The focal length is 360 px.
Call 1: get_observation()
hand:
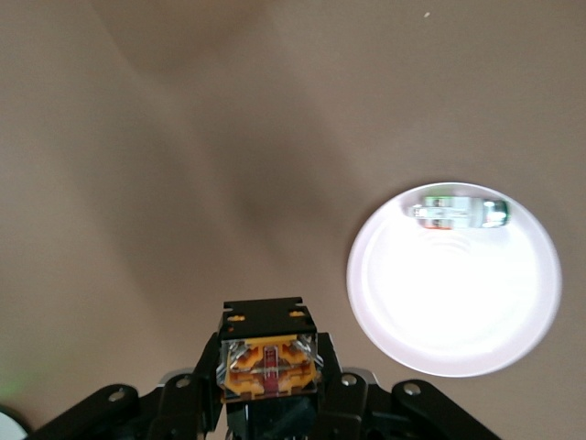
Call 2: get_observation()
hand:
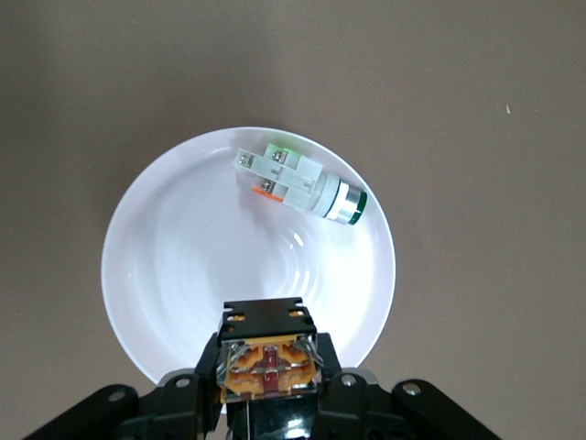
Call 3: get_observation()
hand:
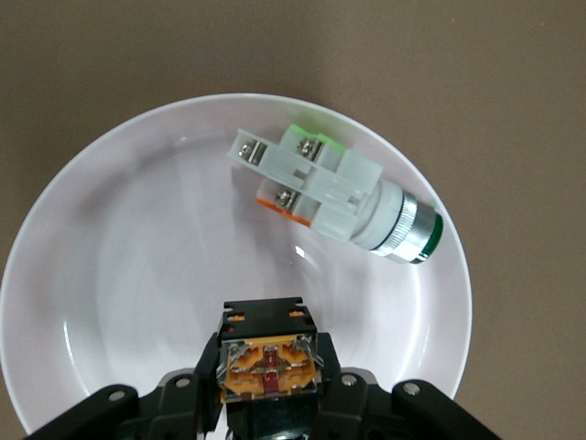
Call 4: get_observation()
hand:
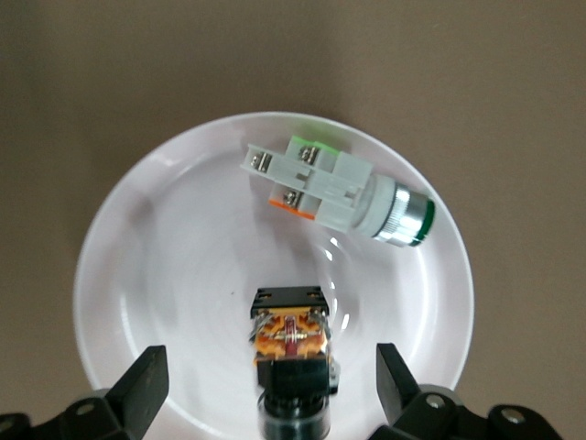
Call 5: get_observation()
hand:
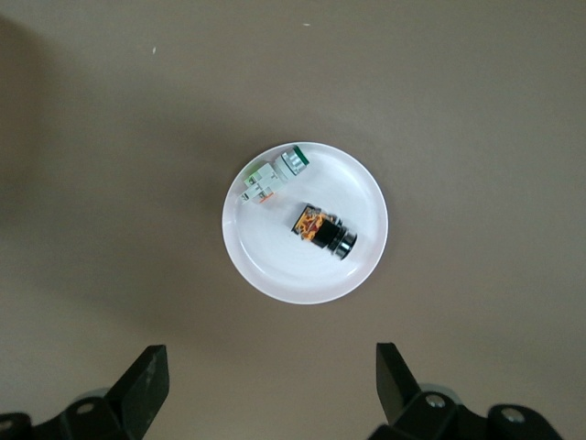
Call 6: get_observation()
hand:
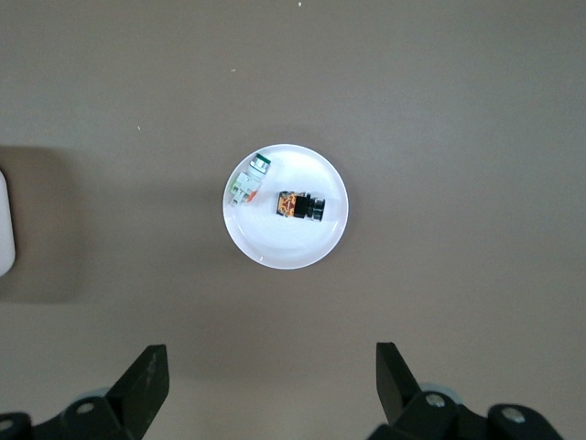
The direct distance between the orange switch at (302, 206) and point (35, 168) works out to 428mm.
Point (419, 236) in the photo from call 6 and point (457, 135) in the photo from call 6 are 153mm apart.
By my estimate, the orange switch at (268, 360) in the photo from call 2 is 125mm from the camera.
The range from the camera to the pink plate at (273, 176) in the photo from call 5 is 365mm.
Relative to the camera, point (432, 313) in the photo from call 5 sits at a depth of 419mm.
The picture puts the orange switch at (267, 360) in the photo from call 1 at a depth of 123mm.
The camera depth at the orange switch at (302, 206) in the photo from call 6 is 503mm.
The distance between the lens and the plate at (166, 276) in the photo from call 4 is 176mm.
